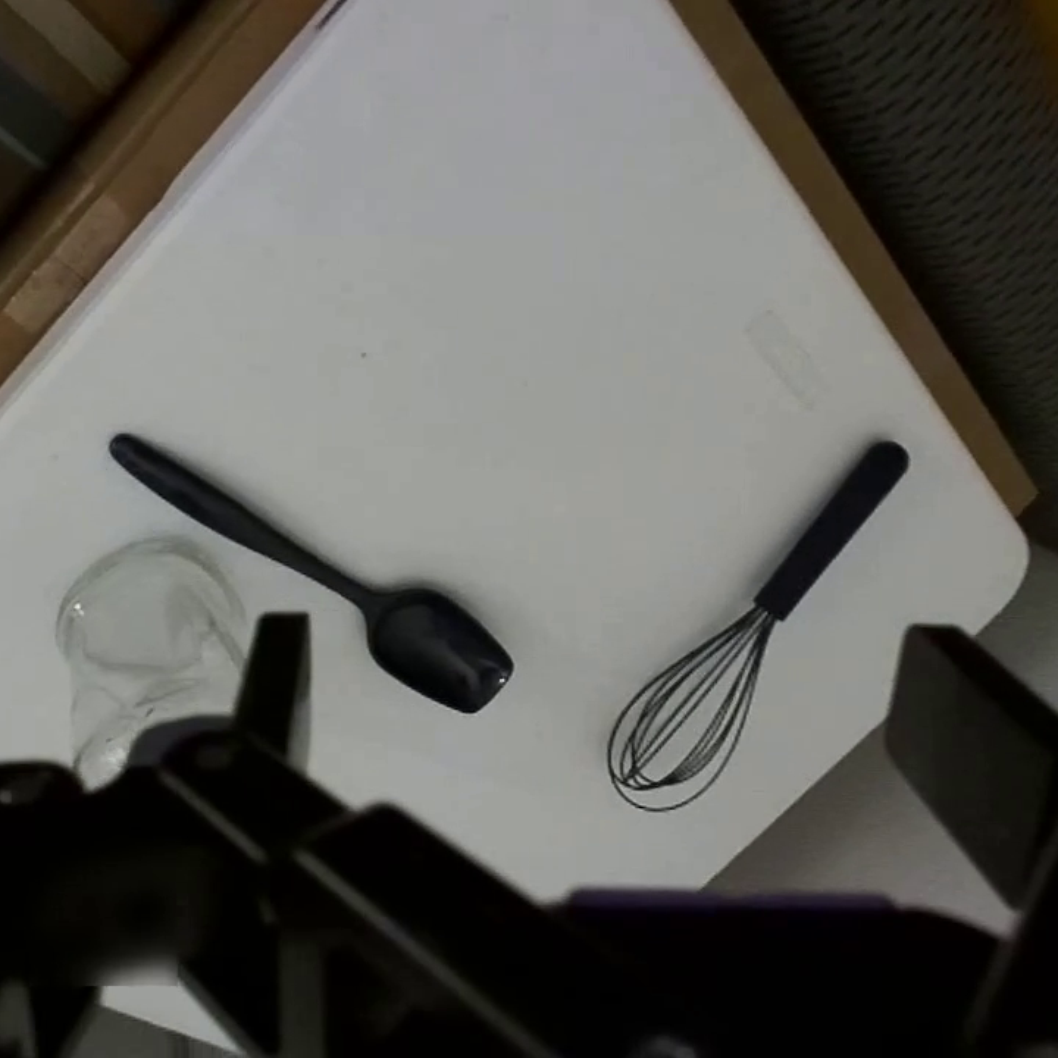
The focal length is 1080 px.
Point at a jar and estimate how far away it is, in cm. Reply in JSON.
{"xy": [150, 634], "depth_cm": 45.9}
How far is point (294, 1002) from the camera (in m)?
0.097
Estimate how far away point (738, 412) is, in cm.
59.1
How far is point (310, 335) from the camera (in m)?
0.493
